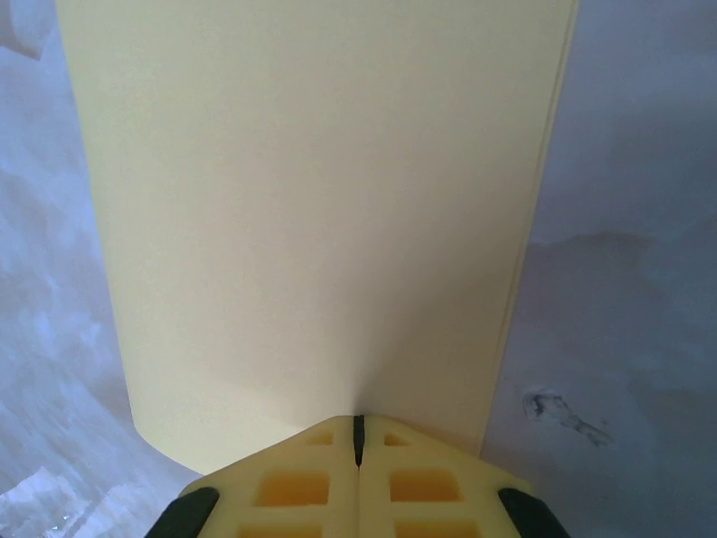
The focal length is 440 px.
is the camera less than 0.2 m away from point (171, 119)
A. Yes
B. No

A.

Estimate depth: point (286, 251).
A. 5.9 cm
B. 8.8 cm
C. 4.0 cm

B.

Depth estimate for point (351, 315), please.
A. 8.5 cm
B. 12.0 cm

A.

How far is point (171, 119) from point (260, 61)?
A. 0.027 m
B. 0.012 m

A.

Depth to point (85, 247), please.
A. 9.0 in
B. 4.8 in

B.

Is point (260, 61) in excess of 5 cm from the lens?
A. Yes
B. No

A.

